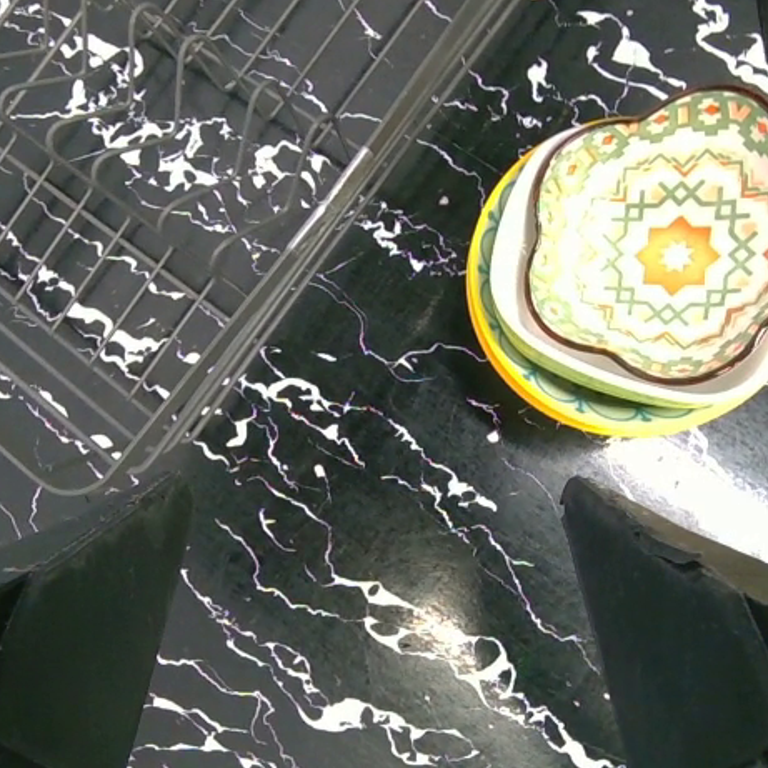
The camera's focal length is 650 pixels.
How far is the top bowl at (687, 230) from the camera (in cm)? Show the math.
True size ≈ 9.7 cm
Opposite edges: (592, 129), (752, 348)
Size in pixels = √((752 - 592)² + (348 - 129)²) = 271 px
Depth = focal length · true size / size in pixels = 650 · 9.7 / 271 = 23.3 cm
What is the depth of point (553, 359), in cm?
21.7
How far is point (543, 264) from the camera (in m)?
0.23
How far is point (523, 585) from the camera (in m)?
0.31
